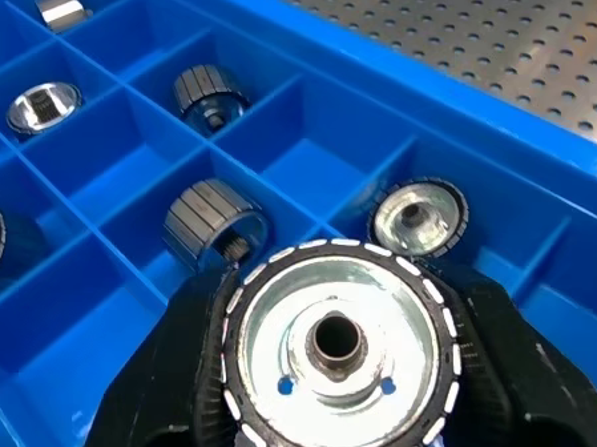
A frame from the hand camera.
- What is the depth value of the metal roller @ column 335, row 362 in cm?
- 7.6 cm
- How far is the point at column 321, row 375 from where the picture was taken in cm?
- 7.7 cm
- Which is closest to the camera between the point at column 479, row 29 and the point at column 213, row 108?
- The point at column 213, row 108
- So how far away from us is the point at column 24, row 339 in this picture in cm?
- 17.6 cm
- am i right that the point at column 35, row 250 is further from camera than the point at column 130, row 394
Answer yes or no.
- Yes
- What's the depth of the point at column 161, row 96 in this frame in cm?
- 23.6 cm
